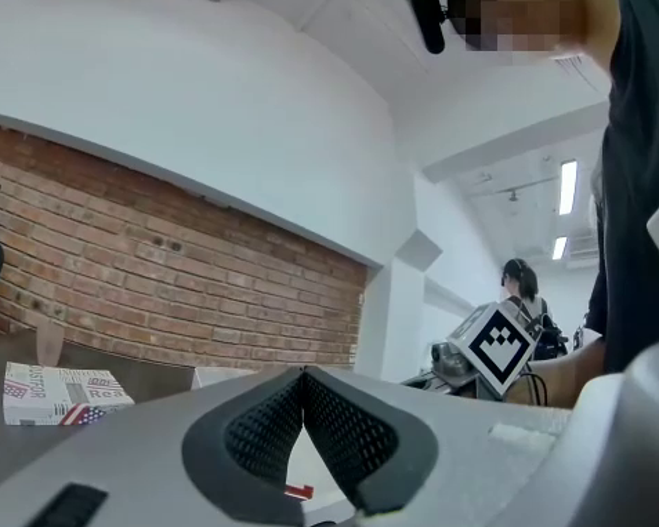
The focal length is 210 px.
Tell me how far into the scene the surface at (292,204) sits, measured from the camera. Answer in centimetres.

about 89.5 centimetres

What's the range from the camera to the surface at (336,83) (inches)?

about 49.9 inches

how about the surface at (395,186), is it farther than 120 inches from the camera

no

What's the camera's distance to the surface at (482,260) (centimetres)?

about 311.1 centimetres

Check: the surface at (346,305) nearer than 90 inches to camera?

yes

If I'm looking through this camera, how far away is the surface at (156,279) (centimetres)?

about 61.8 centimetres

